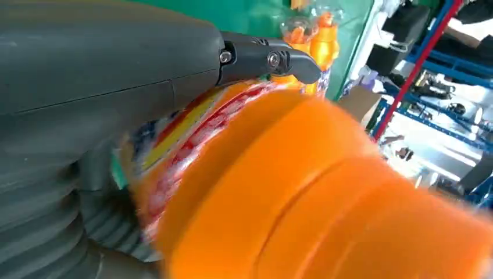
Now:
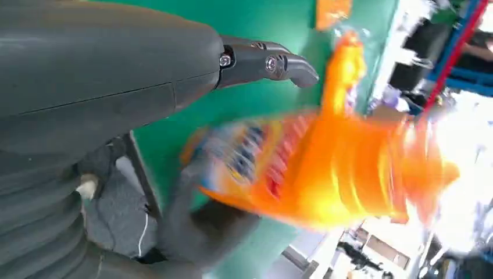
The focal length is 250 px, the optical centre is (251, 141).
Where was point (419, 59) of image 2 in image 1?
[396, 42]
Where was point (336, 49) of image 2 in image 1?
[313, 29]
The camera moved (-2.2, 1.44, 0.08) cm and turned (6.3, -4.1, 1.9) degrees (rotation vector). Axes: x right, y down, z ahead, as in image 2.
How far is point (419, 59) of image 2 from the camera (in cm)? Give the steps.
In image 1: (396, 42)
Lens distortion: small
Corrected for the turn = (396, 42) rotated by (-6.3, 4.1, -1.9) degrees = (412, 64)
Disparity in x = 412 - 419 = -7 px, too small to triangulate
Depth ≈ 85.5 cm
